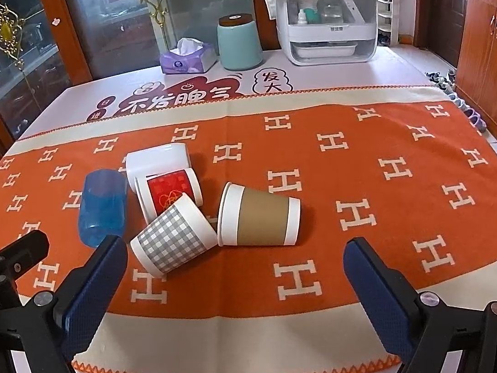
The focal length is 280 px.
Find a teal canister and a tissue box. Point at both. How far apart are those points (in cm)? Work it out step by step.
Teal canister: pixel (239, 44), depth ≈ 67.0 cm
Tissue box: pixel (198, 62), depth ≈ 72.5 cm
Gap across the image ≈ 11.4 cm
Depth gap = 72.5 − 67.0 = 5.5 cm
Straight-line distance = √(gap across the image² + depth gap²) = √(11.4² + 5.5²) = 12.7 cm
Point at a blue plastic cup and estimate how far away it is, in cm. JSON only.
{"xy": [102, 217], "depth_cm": 33.3}
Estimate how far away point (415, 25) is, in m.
2.644
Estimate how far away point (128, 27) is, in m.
0.805
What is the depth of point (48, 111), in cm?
77.5
